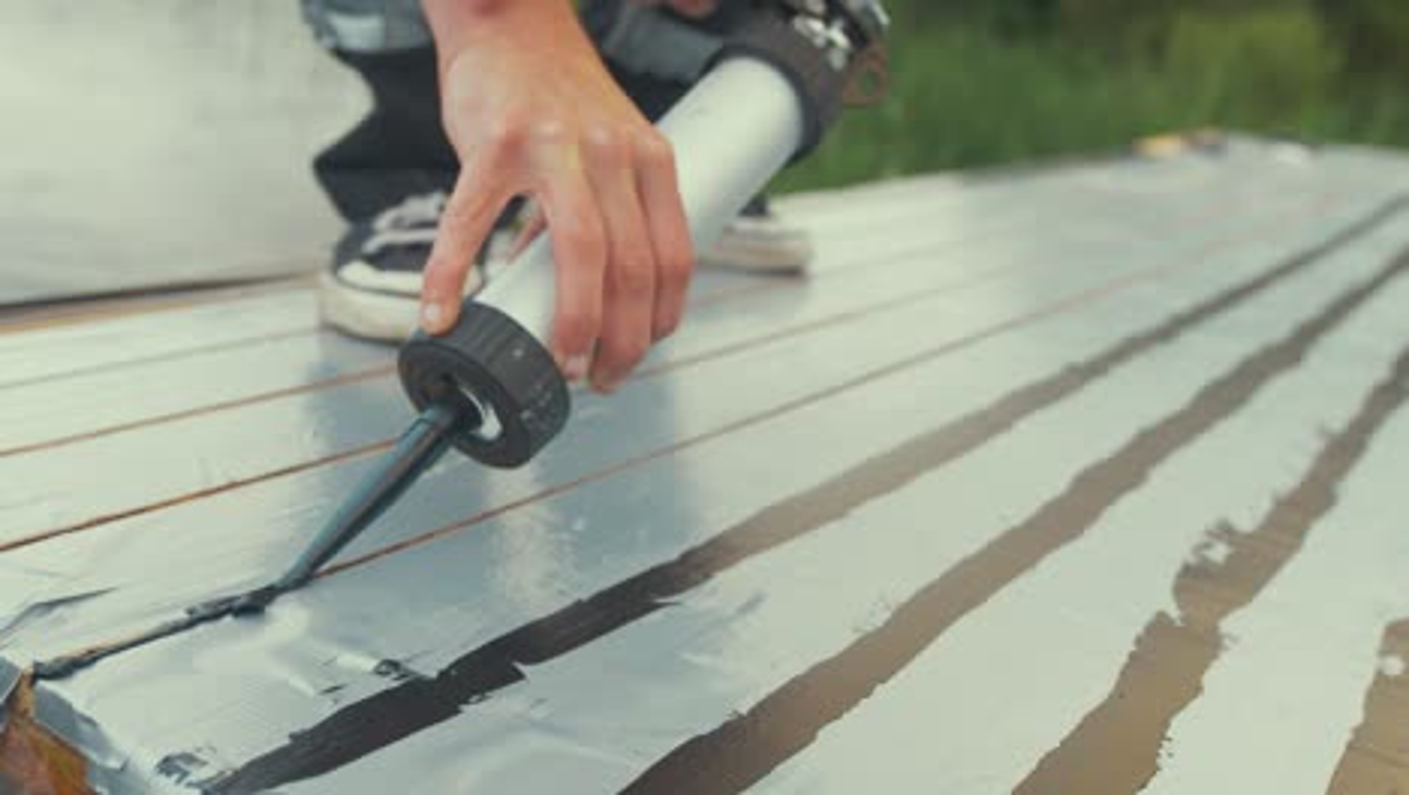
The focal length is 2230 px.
width of the white sealant tube at (709, 173) (inches)	1.8
the white sealant tube at (709, 173) depth value (inches)	33.2
